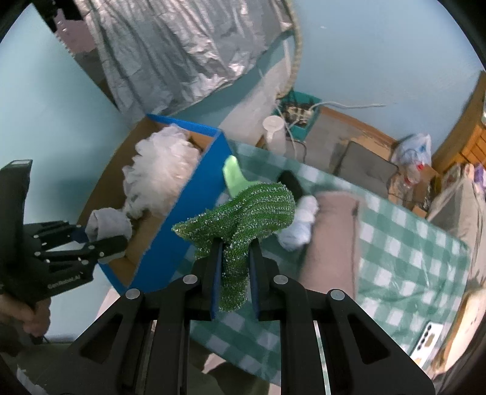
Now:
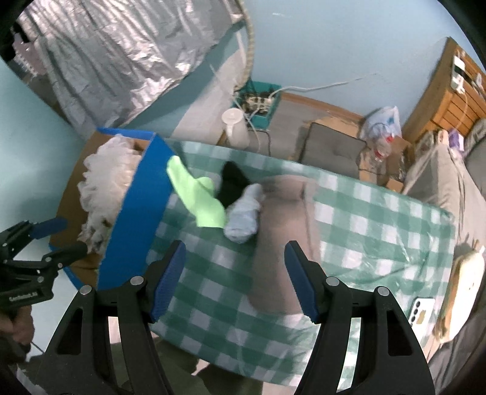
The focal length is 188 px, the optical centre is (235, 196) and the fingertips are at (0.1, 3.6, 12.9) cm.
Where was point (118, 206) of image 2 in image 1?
[168, 197]
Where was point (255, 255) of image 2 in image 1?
[303, 263]
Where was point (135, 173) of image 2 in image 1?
[195, 167]
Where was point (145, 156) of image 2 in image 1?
[207, 152]
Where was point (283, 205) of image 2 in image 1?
[336, 220]
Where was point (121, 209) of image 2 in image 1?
[176, 202]
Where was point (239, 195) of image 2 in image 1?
[295, 205]
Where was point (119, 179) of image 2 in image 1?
[173, 169]
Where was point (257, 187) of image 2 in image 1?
[312, 199]
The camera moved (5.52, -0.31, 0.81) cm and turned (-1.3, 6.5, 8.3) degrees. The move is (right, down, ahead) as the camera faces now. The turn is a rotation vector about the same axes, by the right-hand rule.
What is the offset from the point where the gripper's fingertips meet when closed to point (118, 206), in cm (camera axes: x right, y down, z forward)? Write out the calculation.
In image 1: (168, 197)
Lens distortion: too large to triangulate
Depth by eye ≈ 27.7 cm
Right of the camera ≈ -20.1 cm
Down from the camera ≈ 1.7 cm
From the fingertips = (right, down, depth) − fingertips = (-20.1, 1.7, 27.7) − (0.1, 3.6, 12.9) = (-20.2, -1.9, 14.8) cm
Would closing now pinch that exact spot? no
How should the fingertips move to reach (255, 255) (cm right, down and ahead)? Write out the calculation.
In image 1: (303, 263)
Lens distortion: too large to triangulate
Depth by eye ≈ 25.2 cm
Right of the camera ≈ 2.9 cm
Down from the camera ≈ 8.2 cm
From the fingertips = (right, down, depth) − fingertips = (2.9, 8.2, 25.2) − (0.1, 3.6, 12.9) = (2.8, 4.6, 12.3) cm
Would closing now pinch that exact spot? no
